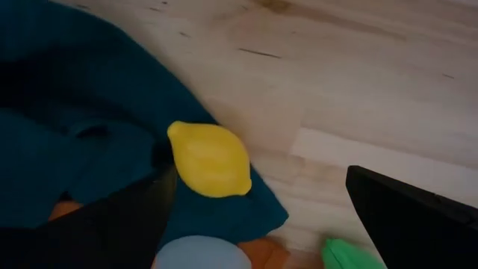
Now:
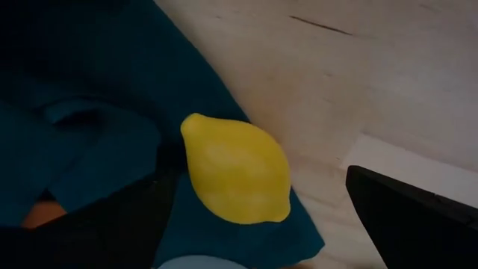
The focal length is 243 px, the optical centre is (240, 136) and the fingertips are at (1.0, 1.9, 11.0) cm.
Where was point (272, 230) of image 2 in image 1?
[245, 205]
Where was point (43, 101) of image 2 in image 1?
[66, 121]
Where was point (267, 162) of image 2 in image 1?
[228, 150]
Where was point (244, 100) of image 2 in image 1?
[211, 108]
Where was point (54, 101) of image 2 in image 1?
[74, 122]
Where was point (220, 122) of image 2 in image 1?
[195, 125]
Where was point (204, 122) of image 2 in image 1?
[183, 127]
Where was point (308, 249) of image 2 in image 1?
[274, 220]
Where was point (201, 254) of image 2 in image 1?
[192, 234]
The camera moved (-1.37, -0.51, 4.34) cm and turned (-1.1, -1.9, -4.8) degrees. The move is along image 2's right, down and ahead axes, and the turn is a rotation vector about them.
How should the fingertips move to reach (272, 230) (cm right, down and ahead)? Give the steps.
In image 1: (245, 205)
Lens distortion: small
Without the rotation = (245, 205) rotated by (1.1, 1.9, 4.8) degrees = (247, 201)
Shift in y = 201 - 230 = -29 px
Pixels from centre = 201 - 136 = 65 px
Depth = (focal length * move down - pixels from centre * move ahead) / shift = (243 * (-0.51) - 65 * 4.34) / (-29) = (-123.93 - 282.1) / (-29) = -406.03 / (-29) = 14.0 cm
Right of the camera = (x - centre x) * depth / focal length = (272 - 240) * 14.0 / 243 = 1.8 cm
Down from the camera = (y - centre y) * depth / focal length = (230 - 136) * 14.0 / 243 = 5.4 cm
Offset = (right, down, depth) - fingertips = (1.8, 5.4, 14.0) - (1.0, 1.9, 11.0) = (0.8, 3.5, 3.0) cm
Would the fingertips close on that exact spot? no
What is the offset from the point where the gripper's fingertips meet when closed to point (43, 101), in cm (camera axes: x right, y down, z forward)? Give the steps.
In image 1: (66, 121)
Lens distortion: small
Without the rotation = (66, 121) rotated by (1.1, 1.9, 4.8) degrees = (80, 103)
Shift in x = 80 - 43 = 37 px
Pixels from centre = 80 - 240 = -160 px
Depth = (focal length * move right - pixels from centre * move ahead) / shift = (243 * (-1.37) - (-160) * 4.34) / 37 = (-332.91 - (-694.4)) / 37 = 361.49 / 37 = 9.8 cm
Right of the camera = (x - centre x) * depth / focal length = (43 - 240) * 9.8 / 243 = -7.9 cm
Down from the camera = (y - centre y) * depth / focal length = (101 - 136) * 9.8 / 243 = -1.4 cm
Offset = (right, down, depth) - fingertips = (-7.9, -1.4, 9.8) - (1.0, 1.9, 11.0) = (-8.9, -3.3, -1.2) cm
Would the fingertips close on that exact spot? no
